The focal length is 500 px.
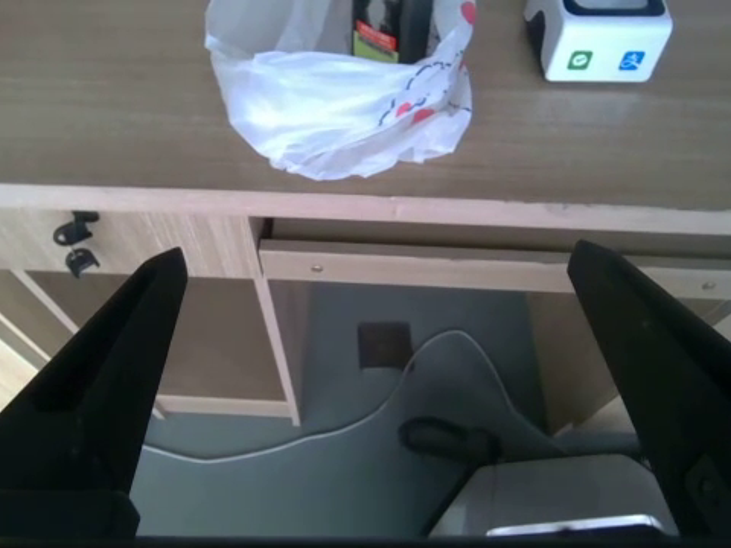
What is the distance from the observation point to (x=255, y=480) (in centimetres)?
91.8

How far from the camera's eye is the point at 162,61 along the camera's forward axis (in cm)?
47.3

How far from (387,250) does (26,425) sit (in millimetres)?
419

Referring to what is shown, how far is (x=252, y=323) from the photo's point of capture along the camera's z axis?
964 mm

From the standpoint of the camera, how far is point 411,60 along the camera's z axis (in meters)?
0.434

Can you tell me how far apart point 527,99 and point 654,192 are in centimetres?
13.5

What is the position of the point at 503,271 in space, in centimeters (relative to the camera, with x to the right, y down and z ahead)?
(13.3, -0.2, 50.1)

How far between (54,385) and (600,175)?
0.424 m

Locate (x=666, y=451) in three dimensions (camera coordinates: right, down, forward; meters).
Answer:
(0.055, 0.033, 0.097)

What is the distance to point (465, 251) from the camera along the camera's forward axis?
1.603ft

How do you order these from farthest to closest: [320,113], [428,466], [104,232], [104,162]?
[428,466] → [104,232] → [104,162] → [320,113]

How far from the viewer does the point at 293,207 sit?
0.394 meters

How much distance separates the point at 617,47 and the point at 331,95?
27.4 centimetres

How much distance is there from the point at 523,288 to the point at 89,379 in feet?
1.602

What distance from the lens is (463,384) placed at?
3.383 feet

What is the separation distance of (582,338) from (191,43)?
75.8 centimetres

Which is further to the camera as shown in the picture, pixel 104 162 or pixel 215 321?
pixel 215 321

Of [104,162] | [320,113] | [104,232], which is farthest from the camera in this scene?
[104,232]

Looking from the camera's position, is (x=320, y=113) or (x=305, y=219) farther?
(x=305, y=219)

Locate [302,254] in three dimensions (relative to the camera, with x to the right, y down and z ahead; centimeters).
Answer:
(-6.1, -1.8, 48.1)

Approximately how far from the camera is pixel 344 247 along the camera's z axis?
48.2 centimetres

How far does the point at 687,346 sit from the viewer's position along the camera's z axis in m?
0.093
